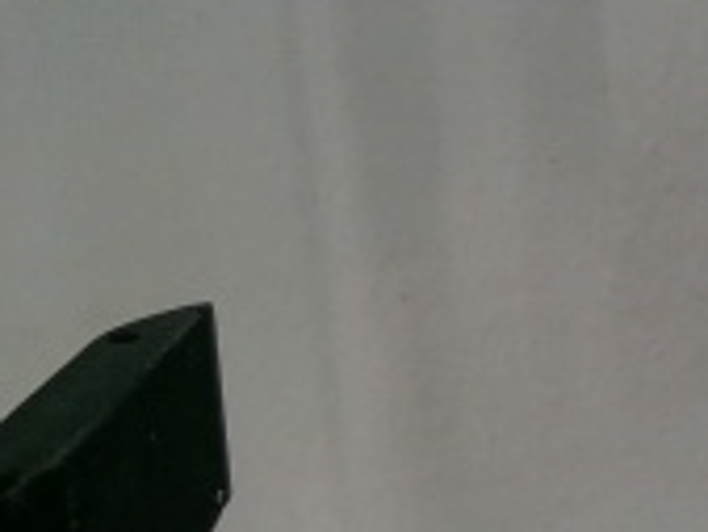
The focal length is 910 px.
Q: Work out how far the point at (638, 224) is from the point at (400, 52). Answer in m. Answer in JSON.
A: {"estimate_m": 0.055}
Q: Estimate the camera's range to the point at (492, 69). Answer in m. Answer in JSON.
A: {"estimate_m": 0.164}
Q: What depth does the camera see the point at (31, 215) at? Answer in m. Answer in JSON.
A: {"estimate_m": 0.175}
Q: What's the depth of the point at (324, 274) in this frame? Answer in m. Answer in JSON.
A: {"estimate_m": 0.175}
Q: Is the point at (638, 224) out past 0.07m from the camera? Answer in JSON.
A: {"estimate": true}
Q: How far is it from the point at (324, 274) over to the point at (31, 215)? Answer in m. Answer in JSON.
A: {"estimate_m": 0.053}
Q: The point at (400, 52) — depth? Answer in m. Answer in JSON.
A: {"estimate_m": 0.164}
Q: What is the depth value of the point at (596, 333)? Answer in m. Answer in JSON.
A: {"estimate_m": 0.175}
